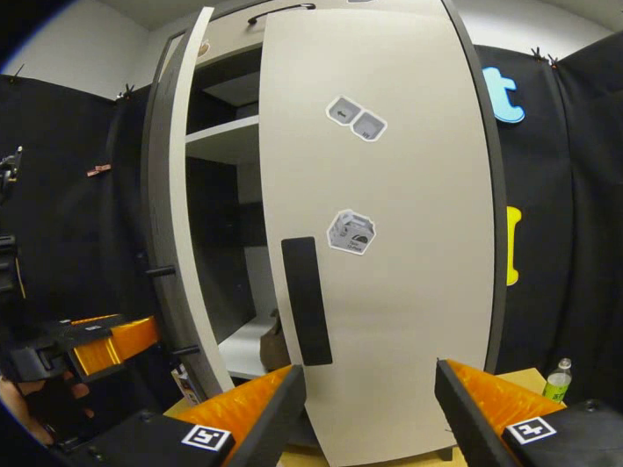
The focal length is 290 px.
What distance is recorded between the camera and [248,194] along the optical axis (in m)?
0.719

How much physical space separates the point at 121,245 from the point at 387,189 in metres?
0.809

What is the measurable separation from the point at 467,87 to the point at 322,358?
43.5 cm

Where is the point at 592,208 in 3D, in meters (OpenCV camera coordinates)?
(1.009, -0.121, 0.636)

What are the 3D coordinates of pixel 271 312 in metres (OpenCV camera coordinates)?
(-0.117, 0.246, 0.745)

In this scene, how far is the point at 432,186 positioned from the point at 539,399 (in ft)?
0.872

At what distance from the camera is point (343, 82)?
11.46 inches

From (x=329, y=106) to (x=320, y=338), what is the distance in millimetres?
315

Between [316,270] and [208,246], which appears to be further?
[208,246]

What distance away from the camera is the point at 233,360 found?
0.484 meters

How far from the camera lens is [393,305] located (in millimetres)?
309

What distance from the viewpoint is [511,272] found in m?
0.821

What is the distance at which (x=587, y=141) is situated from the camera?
61.2 centimetres

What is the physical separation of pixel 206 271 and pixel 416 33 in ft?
1.980

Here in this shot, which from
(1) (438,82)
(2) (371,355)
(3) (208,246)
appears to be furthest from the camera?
(3) (208,246)

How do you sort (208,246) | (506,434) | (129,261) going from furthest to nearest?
1. (129,261)
2. (208,246)
3. (506,434)

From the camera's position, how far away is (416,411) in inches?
12.83

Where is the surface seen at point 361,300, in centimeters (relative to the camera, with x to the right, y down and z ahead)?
(5.7, 8.9, 31.5)

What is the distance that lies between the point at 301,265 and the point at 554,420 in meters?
0.288

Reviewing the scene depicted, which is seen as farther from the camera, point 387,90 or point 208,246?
point 208,246

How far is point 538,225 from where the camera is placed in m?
0.790

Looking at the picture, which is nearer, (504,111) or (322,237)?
(322,237)

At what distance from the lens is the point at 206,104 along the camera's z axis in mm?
528
